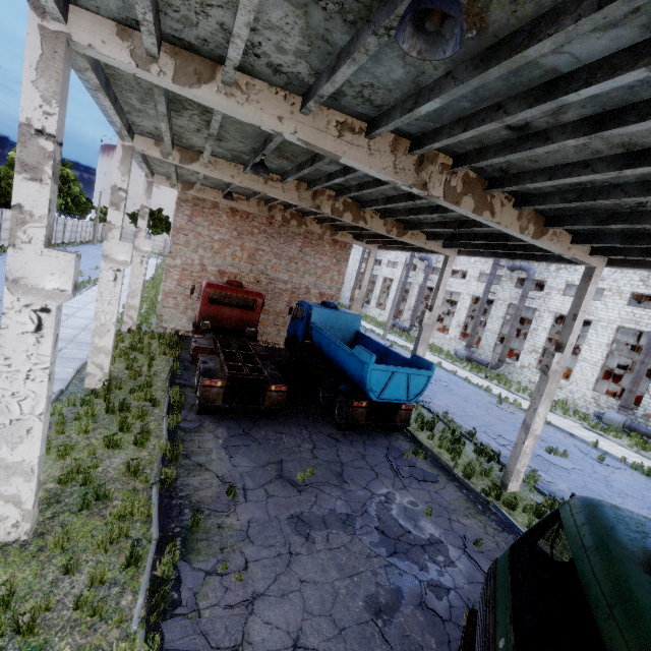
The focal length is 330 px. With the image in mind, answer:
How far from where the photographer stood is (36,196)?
445 centimetres

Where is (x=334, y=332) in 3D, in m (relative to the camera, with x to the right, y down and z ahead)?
(0.43, 0.33, 16.34)

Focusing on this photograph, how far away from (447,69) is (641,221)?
5529 millimetres

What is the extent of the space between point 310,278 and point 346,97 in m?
15.7

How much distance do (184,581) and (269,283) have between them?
52.7 ft

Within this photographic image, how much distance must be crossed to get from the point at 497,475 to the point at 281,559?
897 centimetres

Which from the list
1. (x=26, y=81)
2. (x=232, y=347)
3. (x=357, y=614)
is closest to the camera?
(x=26, y=81)

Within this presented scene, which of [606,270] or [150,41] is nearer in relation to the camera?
[150,41]

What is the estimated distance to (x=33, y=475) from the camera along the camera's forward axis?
5.28m

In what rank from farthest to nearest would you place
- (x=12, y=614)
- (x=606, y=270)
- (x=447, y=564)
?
(x=606, y=270)
(x=447, y=564)
(x=12, y=614)

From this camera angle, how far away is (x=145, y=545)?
5512 millimetres

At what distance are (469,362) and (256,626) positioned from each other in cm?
3190

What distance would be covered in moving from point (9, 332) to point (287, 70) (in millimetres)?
5552

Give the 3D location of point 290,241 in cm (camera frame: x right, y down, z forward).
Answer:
(-213, -510, 1978)

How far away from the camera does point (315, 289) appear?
2119cm

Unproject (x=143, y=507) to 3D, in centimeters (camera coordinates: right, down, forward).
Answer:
(-357, 357, 640)

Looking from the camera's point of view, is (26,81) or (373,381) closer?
(26,81)

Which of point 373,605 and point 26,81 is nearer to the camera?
point 26,81

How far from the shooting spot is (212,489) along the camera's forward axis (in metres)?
7.62

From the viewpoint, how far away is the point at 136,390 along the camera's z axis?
35.3 feet

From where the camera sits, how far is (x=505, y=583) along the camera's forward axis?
3990 millimetres

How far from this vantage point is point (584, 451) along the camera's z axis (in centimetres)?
1642

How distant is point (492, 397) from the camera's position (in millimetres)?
22500
